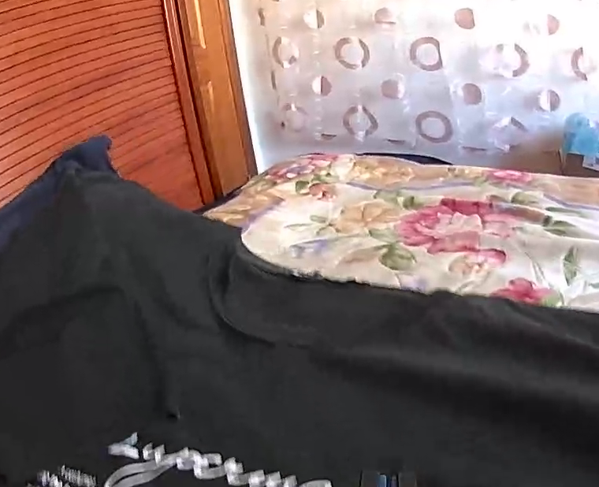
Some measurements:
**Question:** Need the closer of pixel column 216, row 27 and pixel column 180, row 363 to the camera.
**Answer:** Pixel column 180, row 363.

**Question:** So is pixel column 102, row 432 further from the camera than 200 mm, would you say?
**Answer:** Yes.

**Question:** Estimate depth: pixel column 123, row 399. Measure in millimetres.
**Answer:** Approx. 265 mm.

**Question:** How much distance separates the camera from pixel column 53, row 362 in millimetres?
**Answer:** Approx. 273 mm.

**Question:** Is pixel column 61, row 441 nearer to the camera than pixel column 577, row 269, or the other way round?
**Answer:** Pixel column 61, row 441.

